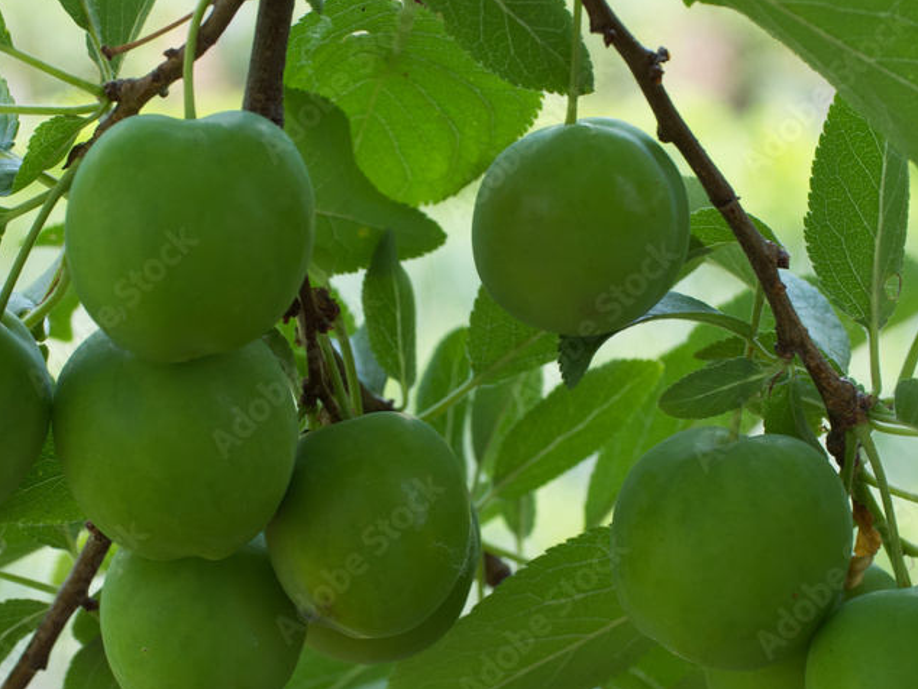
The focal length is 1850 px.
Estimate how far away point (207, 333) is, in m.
0.233
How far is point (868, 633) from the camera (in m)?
0.249
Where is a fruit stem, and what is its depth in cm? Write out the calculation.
Location: (888, 505)
Opposite edges: (863, 423), (905, 586)
Apparent size = sqrt((905 - 863)^2 + (586 - 423)^2) = 168 px
Real size ≈ 2.4 cm
Distance from the camera = focal length * real size / apparent size = 1850 * 2.4 / 168 = 26.4 cm
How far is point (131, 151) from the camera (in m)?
0.232
